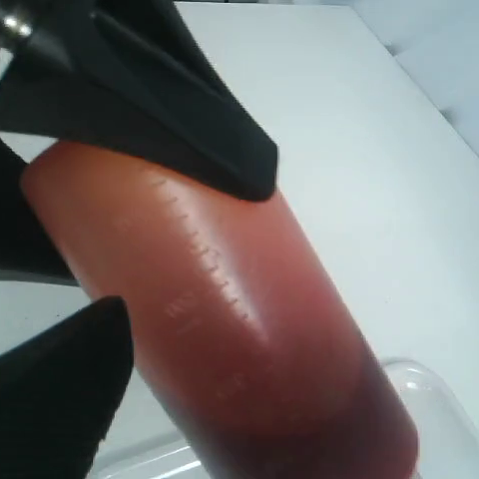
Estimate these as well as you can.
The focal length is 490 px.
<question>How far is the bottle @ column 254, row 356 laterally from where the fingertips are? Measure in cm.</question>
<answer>1.2 left</answer>
